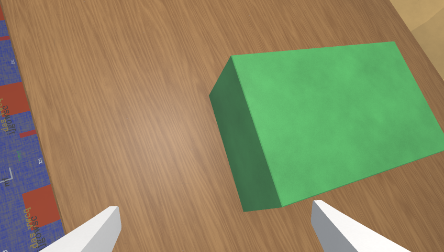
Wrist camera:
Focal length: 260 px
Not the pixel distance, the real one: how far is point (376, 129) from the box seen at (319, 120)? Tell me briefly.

The Euclidean distance from point (376, 129) to the box seen at (319, 120) measures 7.2 cm.

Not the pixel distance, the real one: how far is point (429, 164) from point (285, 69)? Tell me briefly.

The Euclidean distance from point (429, 164) to point (285, 69) measures 32.1 cm.

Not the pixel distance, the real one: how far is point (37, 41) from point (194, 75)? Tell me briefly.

The Euclidean distance from point (37, 41) to point (194, 75) measures 18.2 cm.

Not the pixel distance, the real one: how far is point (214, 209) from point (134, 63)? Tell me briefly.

The Euclidean distance from point (214, 209) to point (134, 63) measures 20.0 cm.

